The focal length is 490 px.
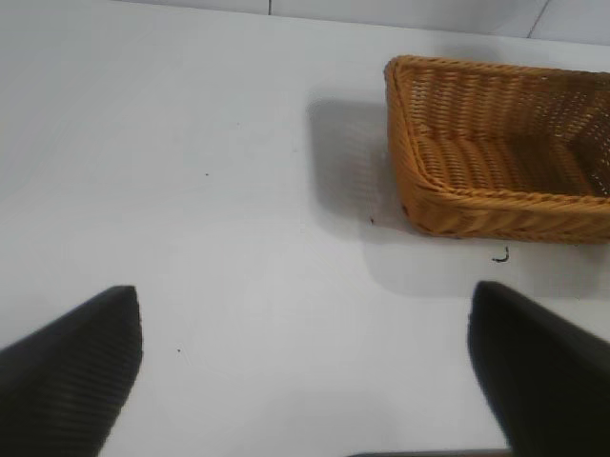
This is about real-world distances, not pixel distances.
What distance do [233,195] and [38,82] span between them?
9.97 inches

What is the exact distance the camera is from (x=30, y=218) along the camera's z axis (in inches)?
17.00

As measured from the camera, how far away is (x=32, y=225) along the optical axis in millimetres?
428

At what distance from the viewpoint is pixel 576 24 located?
68.7 cm

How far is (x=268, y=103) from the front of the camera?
1.819ft

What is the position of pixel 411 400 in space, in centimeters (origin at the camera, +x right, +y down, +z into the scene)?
(7.8, 14.3, 38.4)

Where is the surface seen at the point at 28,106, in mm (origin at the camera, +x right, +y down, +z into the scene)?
(-289, -114, 505)

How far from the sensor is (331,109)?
1.843ft

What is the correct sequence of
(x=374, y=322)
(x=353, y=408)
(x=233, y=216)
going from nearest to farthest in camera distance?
(x=353, y=408), (x=374, y=322), (x=233, y=216)

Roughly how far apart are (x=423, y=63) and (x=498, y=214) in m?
0.18

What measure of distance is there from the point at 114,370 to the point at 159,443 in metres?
0.28

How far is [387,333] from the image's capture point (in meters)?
0.41

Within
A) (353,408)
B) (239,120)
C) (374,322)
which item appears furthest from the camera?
(239,120)

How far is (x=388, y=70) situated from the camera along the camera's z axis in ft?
1.58

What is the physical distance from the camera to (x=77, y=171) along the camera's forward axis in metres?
0.47

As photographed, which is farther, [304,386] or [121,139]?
[121,139]

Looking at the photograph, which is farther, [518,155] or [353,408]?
[518,155]

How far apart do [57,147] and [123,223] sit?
0.11m

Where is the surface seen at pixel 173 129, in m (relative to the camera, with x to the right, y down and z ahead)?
(-0.143, -0.092, 0.514)

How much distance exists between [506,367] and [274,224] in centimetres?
36.5

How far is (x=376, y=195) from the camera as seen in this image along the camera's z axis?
1.633ft

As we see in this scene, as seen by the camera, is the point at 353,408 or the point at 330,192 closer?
the point at 353,408

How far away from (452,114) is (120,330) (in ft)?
1.61
